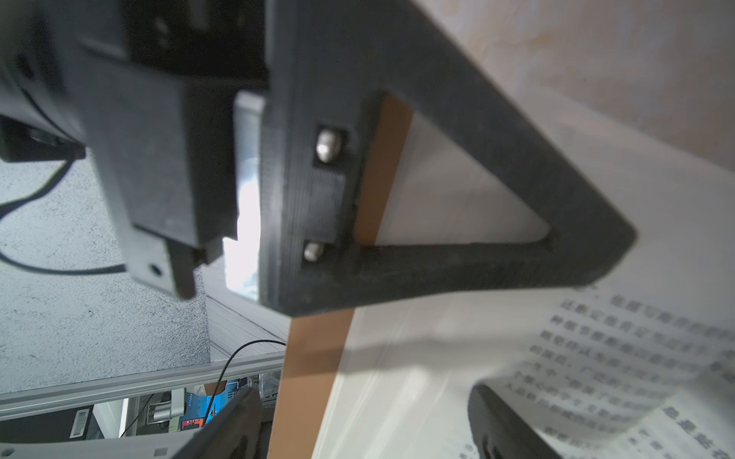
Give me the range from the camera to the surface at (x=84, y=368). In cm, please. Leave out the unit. 44.7
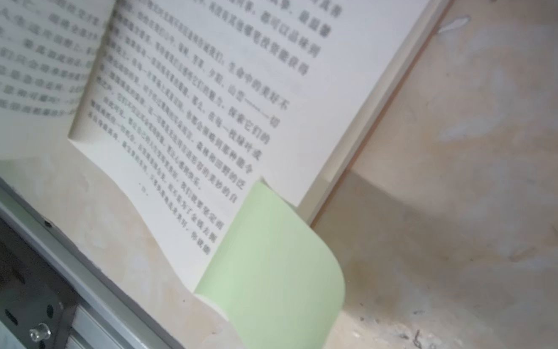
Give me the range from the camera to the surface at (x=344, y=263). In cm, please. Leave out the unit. 11.7
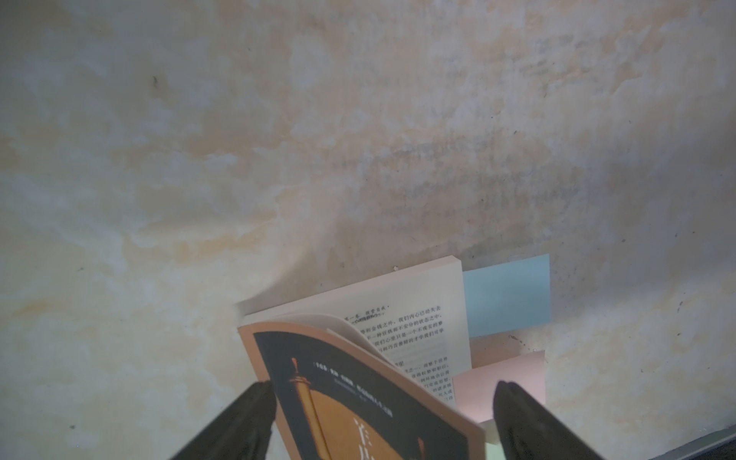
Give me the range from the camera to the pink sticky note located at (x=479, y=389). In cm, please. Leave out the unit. 21.7
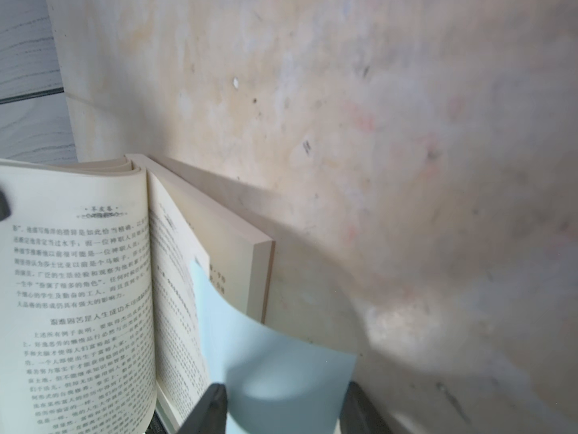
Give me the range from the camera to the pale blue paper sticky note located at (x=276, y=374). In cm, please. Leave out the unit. 8.3
